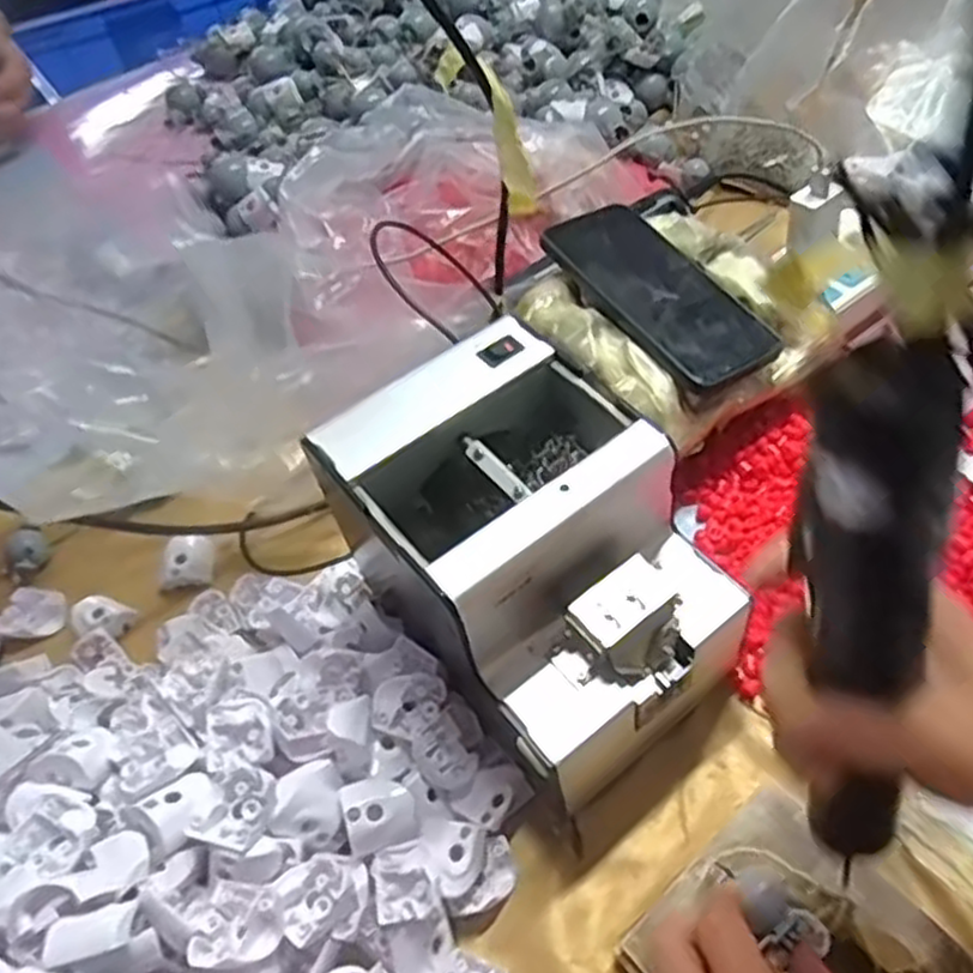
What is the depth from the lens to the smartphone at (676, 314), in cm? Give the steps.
Edges: (572, 217), (746, 377)
Actual span across the view: about 14.9 cm
Span in the image = sqrt((746 - 572)^2 + (377 - 217)^2) = 236 px
Focal length: about 850 px
Distance = focal length * actual span / span in the image = 850 * 14.9 / 236 = 53.7 cm
